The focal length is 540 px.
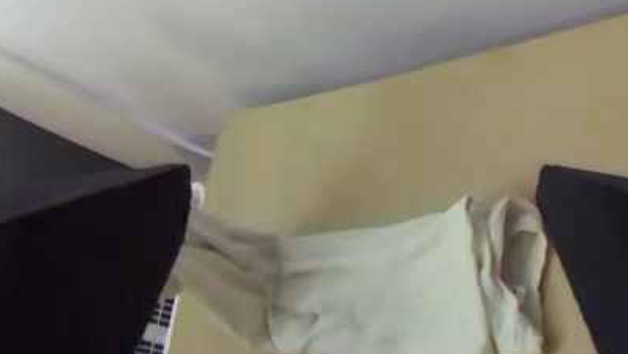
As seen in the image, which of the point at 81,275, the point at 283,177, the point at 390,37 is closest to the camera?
the point at 81,275

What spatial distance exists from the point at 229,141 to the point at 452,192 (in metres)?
0.519

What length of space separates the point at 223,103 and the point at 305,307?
53.8 centimetres

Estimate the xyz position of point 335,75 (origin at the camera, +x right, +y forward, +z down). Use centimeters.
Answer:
(3.4, 85.1, -16.1)

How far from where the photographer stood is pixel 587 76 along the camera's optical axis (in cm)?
46.7

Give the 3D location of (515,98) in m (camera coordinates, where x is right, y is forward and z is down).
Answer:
(0.207, 0.530, -0.076)

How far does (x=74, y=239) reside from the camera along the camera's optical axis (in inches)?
2.80

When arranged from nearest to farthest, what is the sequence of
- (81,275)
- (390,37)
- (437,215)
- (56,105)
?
1. (81,275)
2. (437,215)
3. (390,37)
4. (56,105)

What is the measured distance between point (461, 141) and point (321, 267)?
0.240m

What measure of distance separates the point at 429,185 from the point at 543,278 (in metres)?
0.178

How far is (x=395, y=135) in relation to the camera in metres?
0.655

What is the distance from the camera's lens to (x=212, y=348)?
82.1 cm

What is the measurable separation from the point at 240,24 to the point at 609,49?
0.506m

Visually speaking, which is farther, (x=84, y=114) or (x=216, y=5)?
(x=84, y=114)

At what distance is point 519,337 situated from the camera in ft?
1.484

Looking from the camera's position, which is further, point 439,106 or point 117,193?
point 439,106

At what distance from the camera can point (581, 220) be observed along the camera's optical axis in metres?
0.089

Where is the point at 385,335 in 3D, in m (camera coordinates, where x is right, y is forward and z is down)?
(0.073, 0.570, 0.175)

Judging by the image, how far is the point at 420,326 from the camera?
53.9 cm

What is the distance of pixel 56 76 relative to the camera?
1188mm

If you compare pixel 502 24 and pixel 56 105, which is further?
pixel 56 105

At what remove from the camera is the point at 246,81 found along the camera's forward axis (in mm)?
949
